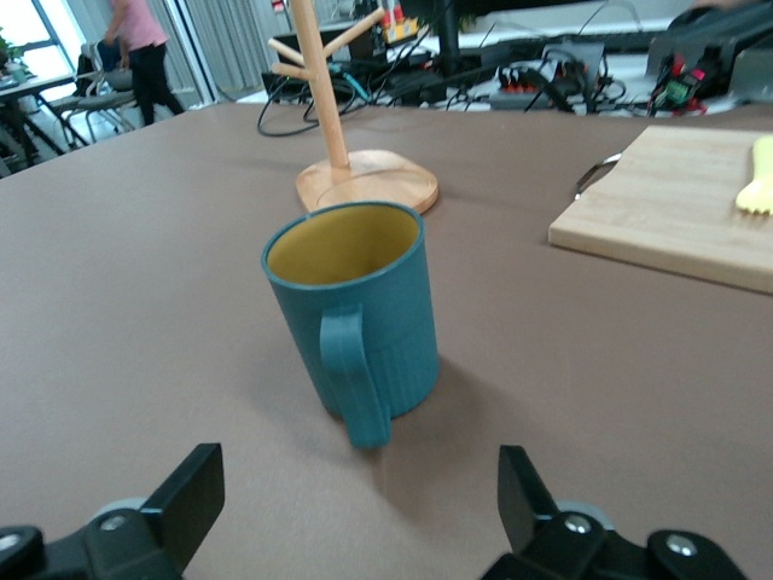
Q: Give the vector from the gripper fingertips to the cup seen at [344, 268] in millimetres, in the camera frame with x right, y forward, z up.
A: (-17, 117, 78)
